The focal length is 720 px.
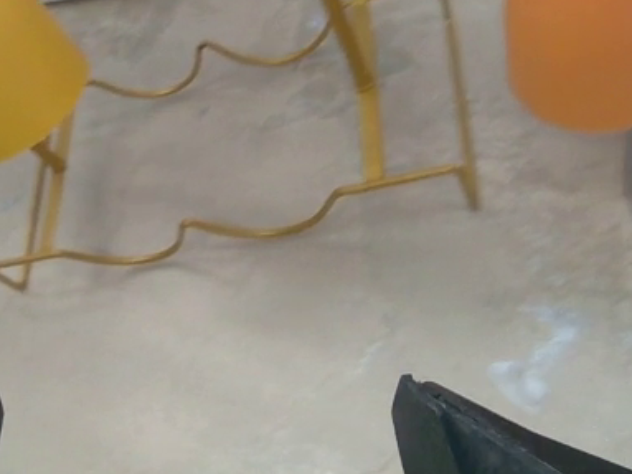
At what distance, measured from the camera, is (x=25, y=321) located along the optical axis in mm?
517

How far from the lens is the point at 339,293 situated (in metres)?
0.450

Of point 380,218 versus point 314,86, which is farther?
point 314,86

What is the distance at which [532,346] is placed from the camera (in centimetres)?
40.2

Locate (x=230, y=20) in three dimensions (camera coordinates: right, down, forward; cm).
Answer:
(-7.2, -17.7, 58.3)

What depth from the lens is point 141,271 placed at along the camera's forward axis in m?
0.503

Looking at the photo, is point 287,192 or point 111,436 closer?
point 111,436

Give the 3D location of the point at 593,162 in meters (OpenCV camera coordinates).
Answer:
(0.156, -0.042, 0.437)

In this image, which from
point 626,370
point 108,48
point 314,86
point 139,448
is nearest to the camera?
point 626,370

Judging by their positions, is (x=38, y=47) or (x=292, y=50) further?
(x=292, y=50)

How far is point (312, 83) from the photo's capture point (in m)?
0.528

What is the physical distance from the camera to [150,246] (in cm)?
51.1

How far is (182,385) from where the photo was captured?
1.493ft

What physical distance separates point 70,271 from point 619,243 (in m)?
0.366

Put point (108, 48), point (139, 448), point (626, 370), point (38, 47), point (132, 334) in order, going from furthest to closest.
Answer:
point (108, 48)
point (132, 334)
point (139, 448)
point (626, 370)
point (38, 47)

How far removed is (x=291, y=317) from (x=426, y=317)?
0.083 metres

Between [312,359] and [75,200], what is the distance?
0.246 meters

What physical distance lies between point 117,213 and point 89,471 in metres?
0.190

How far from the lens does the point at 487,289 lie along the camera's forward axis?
423mm

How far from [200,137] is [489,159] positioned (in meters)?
0.210

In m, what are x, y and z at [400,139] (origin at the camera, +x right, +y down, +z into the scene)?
(0.053, -0.064, 0.484)

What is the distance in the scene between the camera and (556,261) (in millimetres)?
418

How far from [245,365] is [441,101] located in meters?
0.214
